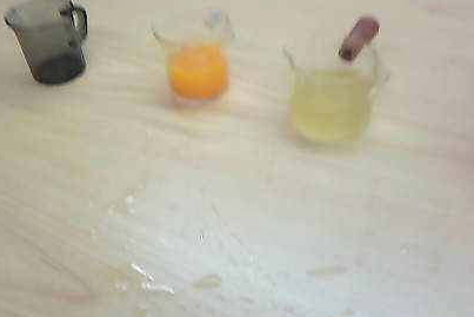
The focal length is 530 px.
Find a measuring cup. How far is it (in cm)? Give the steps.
Location: (333, 93)
Edge pixels: (291, 97), (377, 89)
Apparent size = √((377 - 291)² + (97 - 89)²) = 86 px
Actual size ≈ 6.1 cm
Distance = focal length × actual size / apparent size = 530 × 6.1 / 86 = 37.6 cm
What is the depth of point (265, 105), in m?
0.43
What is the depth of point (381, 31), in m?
0.49
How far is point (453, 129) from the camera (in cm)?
38.4
